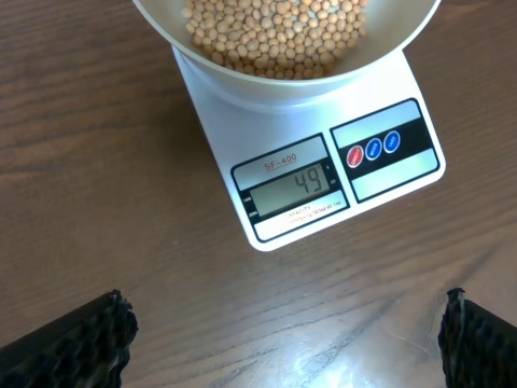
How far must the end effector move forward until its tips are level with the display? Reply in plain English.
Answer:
Roughly 15.1 centimeters.
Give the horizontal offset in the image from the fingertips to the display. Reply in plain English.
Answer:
Probably 0.8 centimeters to the right.
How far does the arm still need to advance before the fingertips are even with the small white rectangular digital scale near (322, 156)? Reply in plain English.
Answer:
16.1 centimeters from the fingertips.
